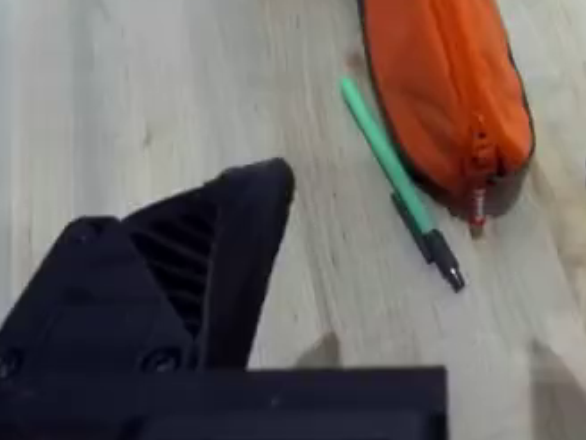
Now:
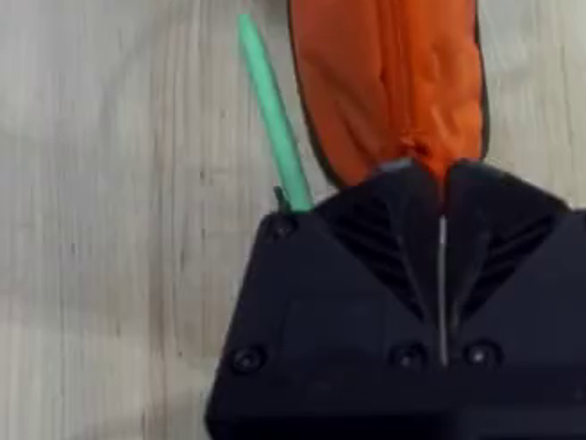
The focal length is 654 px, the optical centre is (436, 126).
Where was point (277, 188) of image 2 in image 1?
[393, 197]
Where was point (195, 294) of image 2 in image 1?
[348, 283]
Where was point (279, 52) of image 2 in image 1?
[373, 101]
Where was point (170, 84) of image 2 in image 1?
[299, 137]
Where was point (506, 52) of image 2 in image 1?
[541, 73]
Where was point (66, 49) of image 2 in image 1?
[221, 124]
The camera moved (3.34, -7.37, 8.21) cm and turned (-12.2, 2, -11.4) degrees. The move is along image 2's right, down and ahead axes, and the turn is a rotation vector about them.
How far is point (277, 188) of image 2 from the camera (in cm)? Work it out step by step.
Match in image 1: (393, 197)
Lens distortion: small
With the camera's turn undone = (393, 197) rotated by (12.2, -2, 11.4) degrees = (371, 46)
Disparity in y = 46 - 188 = -142 px
Pixels from centre = 46 - 126 = -80 px
Depth = (focal length · move down - pixels from centre · move ahead) / disparity = (654 · (-7.37) - (-80) · 8.21) / (-142) = (-4819.98 - (-656.8)) / (-142) = -4163.18 / (-142) = 29.3 cm
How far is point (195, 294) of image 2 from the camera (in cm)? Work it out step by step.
Match in image 1: (348, 283)
Lens distortion: small
With the camera's turn undone = (348, 283) rotated by (12.2, -2, 11.4) degrees = (312, 120)
Disparity in y = 120 - 294 = -174 px
Pixels from centre = 120 - 126 = -6 px
Depth = (focal length · move down - pixels from centre · move ahead) / disparity = (654 · (-7.37) - (-6) · 8.21) / (-174) = (-4819.98 - (-49.26)) / (-174) = -4770.72 / (-174) = 27.4 cm
